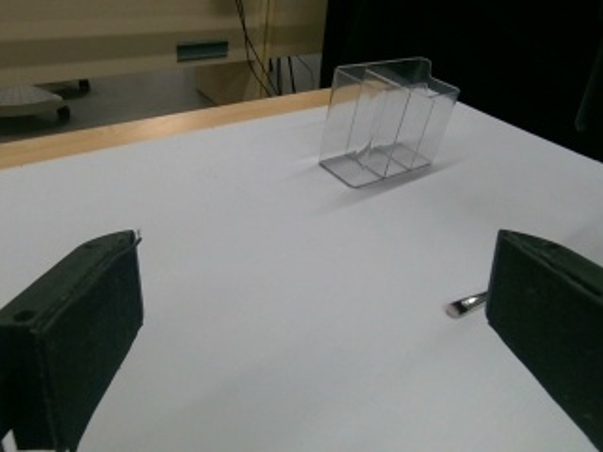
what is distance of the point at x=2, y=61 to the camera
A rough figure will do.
~1.13 m
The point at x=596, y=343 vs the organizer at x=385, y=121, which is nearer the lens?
the point at x=596, y=343
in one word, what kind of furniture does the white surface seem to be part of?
table
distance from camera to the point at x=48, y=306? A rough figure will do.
~0.06 m
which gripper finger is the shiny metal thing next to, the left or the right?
the shiny metal thing is next to the right gripper finger.
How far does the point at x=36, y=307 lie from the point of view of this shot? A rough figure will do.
~0.06 m
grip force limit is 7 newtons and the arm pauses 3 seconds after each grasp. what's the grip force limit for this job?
the grip force limit is 7 newtons.
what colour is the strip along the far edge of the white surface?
light brown, like wood
